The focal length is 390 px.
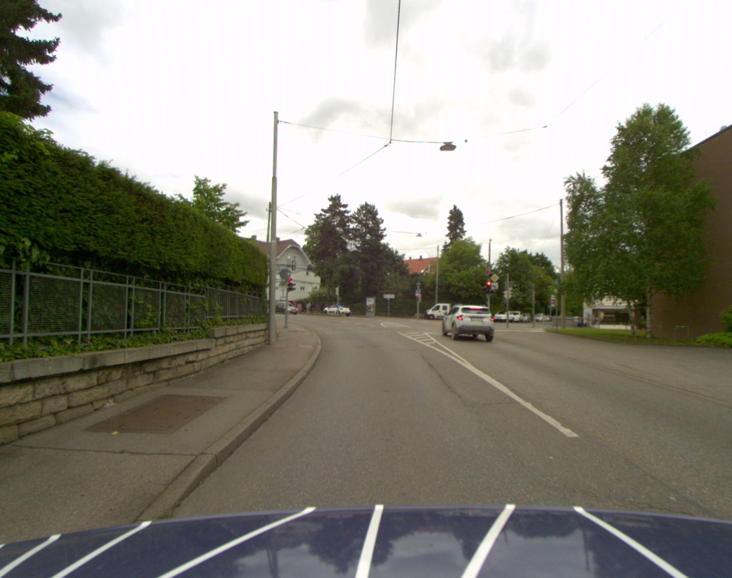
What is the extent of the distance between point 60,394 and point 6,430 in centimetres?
63

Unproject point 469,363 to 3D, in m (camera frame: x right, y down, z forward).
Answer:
(3.02, 2.16, 10.98)

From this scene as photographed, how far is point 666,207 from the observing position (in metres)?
16.0

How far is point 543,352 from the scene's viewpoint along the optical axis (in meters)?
14.2

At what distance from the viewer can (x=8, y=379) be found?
3841 mm

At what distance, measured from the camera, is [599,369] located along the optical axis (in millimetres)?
10346

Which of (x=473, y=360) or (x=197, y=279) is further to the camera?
(x=473, y=360)

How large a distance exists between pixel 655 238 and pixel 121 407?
20.0 meters

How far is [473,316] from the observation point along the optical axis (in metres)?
16.6

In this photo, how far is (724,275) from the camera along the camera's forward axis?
1762 cm

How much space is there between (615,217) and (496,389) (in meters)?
16.9

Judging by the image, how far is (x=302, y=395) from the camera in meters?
7.29

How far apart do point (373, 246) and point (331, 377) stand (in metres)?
46.2

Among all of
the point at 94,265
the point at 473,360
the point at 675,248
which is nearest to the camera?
the point at 94,265

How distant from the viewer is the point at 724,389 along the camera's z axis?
26.5 feet

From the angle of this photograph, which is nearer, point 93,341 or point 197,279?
point 93,341

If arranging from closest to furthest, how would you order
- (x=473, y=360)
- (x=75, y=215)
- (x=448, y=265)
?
(x=75, y=215), (x=473, y=360), (x=448, y=265)

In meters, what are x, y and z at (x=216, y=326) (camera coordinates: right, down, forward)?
(-3.32, 0.86, 8.78)

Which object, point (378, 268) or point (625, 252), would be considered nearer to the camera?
point (625, 252)

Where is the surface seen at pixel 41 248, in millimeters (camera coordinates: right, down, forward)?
(-3403, -417, 4262)

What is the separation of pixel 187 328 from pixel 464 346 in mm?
11345

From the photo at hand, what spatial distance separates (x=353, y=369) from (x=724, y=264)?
19.1 meters

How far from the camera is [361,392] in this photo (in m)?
7.49
